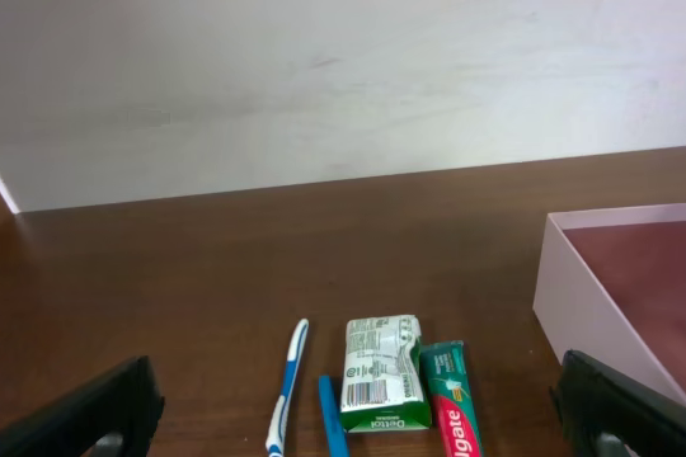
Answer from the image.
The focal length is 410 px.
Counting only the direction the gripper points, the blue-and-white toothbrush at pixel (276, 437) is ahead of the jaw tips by 10 cm.
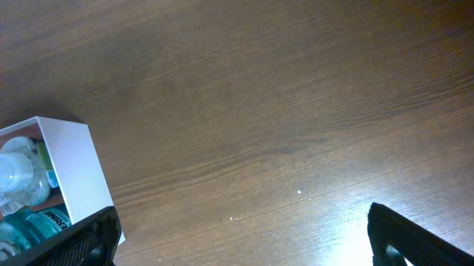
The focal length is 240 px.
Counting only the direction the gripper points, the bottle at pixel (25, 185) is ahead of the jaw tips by 14 cm.
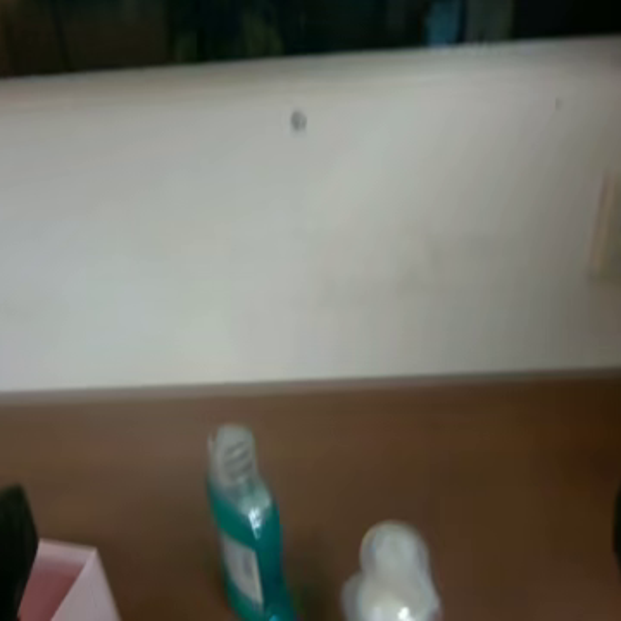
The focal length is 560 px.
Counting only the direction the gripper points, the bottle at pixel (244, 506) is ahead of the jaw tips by 21 cm.
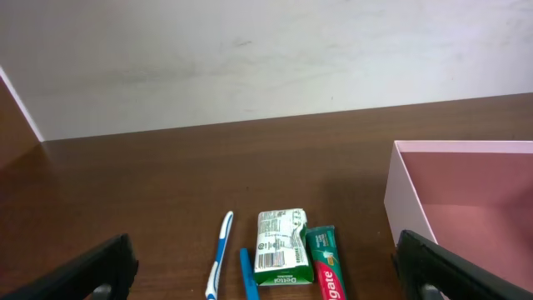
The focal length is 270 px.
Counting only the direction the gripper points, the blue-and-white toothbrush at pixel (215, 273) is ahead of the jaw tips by 12 cm.
